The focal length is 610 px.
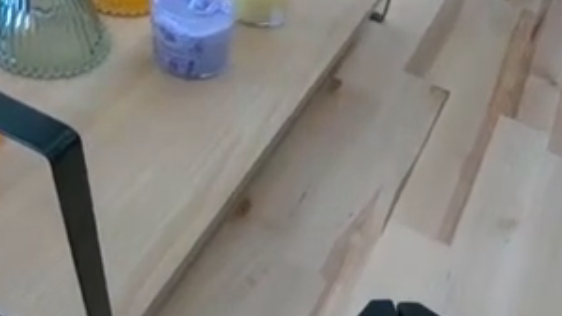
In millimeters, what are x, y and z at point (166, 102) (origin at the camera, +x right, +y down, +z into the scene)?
(-66, -31, 370)

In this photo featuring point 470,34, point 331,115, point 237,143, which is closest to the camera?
point 237,143

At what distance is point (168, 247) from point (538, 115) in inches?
13.67

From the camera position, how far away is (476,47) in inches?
21.74

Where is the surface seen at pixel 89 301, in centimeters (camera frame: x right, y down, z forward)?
(-6.6, 5.0, 21.4)

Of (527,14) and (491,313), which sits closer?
(491,313)

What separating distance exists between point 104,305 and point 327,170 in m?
0.218

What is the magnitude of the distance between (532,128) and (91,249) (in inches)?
15.71

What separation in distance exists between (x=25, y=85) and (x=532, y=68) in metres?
0.419

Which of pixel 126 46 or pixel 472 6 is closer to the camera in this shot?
pixel 126 46

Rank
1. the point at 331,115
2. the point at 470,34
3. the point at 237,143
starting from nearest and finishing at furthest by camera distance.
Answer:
the point at 237,143 → the point at 331,115 → the point at 470,34

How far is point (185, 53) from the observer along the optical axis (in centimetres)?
37.5

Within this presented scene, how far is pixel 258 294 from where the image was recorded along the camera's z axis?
13.41 inches

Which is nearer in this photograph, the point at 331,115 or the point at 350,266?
the point at 350,266

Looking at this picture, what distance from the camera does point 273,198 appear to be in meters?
0.390

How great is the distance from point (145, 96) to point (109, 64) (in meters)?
0.036

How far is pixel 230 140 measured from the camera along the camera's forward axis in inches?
14.07

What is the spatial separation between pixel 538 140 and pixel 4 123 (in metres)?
0.424

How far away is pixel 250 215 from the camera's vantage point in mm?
378

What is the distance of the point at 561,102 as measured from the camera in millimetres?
522

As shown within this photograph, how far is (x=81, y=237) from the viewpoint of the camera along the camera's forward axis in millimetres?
186

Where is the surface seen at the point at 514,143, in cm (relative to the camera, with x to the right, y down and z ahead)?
(18.5, -1.1, 47.1)

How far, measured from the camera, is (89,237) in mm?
190
